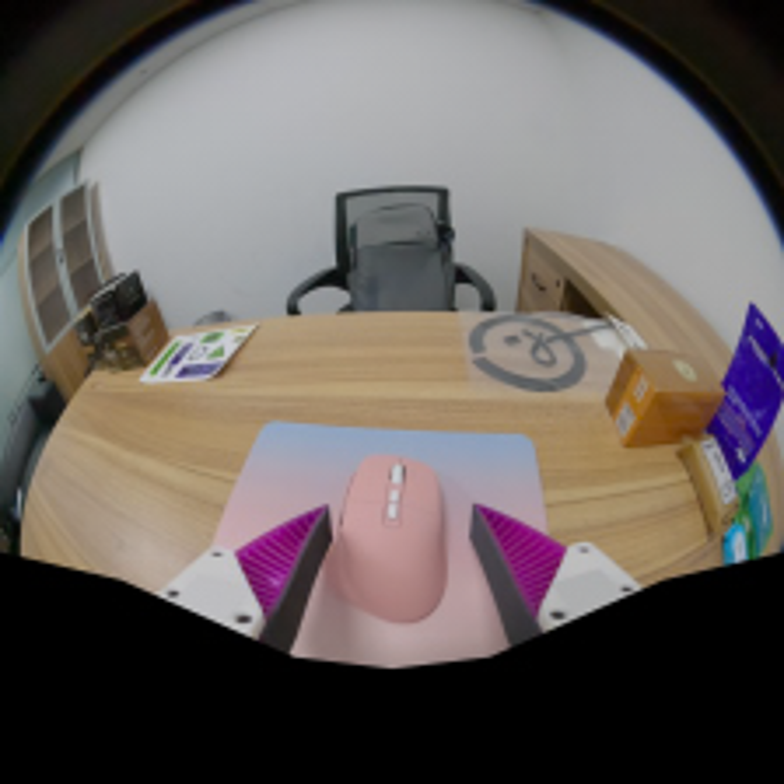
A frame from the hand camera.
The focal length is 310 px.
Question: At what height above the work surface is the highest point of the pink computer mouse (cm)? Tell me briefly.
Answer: Its top is 3.6 centimeters up.

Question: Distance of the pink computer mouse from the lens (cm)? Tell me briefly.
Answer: 17.5 centimeters, roughly.

